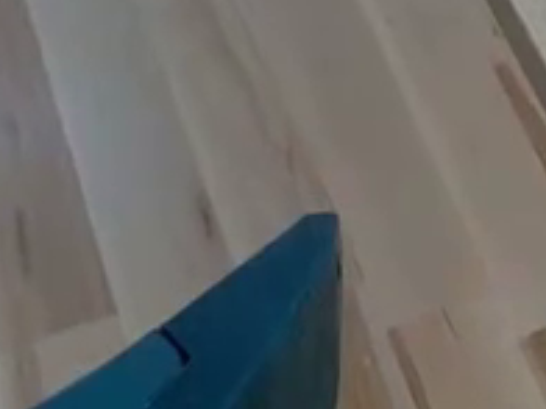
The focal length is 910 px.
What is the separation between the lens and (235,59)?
0.38m

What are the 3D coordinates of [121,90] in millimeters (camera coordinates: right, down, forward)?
(-59, -46, 371)

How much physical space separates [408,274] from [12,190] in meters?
0.15

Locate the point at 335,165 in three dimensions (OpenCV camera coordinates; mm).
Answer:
(26, -16, 364)

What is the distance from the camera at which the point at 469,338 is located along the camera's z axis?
34.2 cm

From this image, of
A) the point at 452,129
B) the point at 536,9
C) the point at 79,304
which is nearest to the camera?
the point at 536,9

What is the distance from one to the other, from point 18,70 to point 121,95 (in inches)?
1.62

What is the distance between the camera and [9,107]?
1.201 ft

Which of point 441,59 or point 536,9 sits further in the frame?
point 441,59

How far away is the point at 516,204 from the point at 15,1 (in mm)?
222

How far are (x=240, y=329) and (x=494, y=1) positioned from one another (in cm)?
18.0

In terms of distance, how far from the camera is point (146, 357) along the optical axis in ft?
0.24

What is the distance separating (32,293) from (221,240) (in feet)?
0.22

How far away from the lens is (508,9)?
8.99 inches

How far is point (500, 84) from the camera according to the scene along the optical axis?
382mm

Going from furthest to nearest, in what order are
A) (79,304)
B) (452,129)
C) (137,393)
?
(452,129) → (79,304) → (137,393)

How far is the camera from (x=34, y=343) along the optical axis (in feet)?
1.10

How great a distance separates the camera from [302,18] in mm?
388

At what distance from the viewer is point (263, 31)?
1.262ft

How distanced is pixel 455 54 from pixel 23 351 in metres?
0.21

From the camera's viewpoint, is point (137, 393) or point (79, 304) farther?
point (79, 304)

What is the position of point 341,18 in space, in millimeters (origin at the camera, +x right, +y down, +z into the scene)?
(30, -82, 390)
